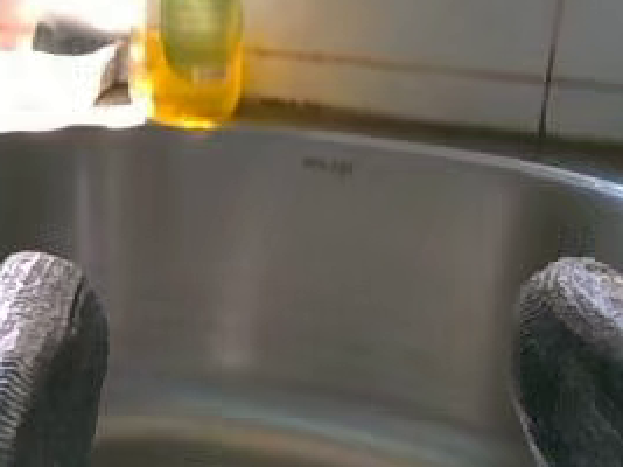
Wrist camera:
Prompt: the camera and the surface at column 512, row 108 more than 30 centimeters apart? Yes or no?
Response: yes

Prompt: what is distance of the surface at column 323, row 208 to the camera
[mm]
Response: 558 millimeters

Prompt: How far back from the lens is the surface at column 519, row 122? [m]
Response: 0.582 meters

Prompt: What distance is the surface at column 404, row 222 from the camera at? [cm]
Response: 54.7 centimeters

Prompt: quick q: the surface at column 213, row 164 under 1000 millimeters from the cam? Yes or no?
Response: yes

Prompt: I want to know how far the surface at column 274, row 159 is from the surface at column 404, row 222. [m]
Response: 0.085 meters

